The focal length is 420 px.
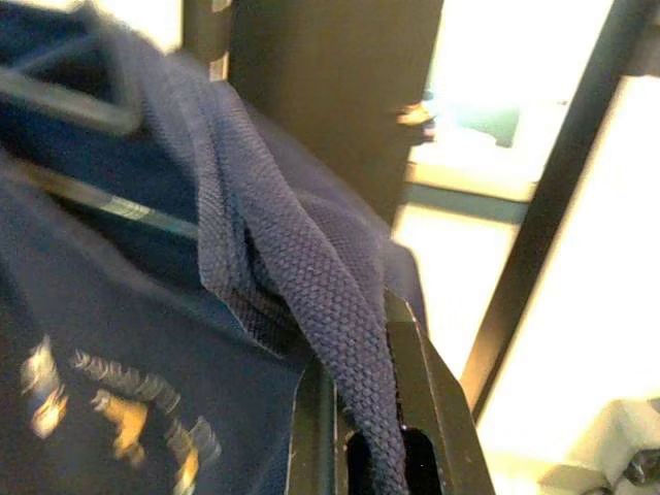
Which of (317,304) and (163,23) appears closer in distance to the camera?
(317,304)

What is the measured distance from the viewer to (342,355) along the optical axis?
0.217 ft

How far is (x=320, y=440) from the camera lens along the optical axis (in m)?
0.06

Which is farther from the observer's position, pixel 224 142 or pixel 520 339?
pixel 520 339

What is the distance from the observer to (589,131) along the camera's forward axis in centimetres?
79.1

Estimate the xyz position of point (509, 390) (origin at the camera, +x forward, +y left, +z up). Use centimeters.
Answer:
(95.1, -41.7, -34.5)

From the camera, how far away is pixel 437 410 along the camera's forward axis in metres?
0.07

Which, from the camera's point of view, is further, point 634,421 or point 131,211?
point 634,421

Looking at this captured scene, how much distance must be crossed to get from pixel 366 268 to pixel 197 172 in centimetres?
4.0

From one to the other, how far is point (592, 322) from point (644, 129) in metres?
0.39

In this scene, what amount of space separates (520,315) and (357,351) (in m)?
0.92

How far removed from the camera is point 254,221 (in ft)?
0.25

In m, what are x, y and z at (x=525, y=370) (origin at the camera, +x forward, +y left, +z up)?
(0.930, -0.443, -0.293)

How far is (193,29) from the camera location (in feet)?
2.74

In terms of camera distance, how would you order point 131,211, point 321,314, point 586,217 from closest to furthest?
point 321,314 < point 131,211 < point 586,217

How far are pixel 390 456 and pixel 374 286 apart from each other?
0.03 metres

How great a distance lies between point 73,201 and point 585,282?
0.95 metres

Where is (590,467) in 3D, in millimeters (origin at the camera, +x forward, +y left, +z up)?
(975, -618, -536)

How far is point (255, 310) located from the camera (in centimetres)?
8.3

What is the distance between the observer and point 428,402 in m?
0.07

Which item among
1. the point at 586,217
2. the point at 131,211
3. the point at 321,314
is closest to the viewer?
the point at 321,314

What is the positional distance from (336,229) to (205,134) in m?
0.04

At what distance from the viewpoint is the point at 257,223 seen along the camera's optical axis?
0.08 meters
